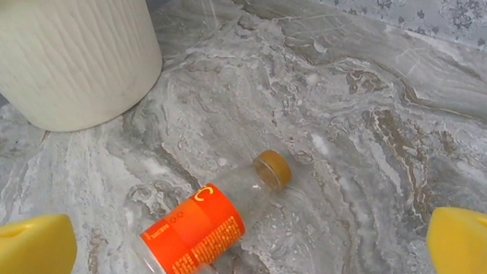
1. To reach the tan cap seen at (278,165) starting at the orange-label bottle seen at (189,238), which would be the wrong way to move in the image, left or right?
Left
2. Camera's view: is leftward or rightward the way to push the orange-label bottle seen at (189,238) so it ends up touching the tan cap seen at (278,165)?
Rightward
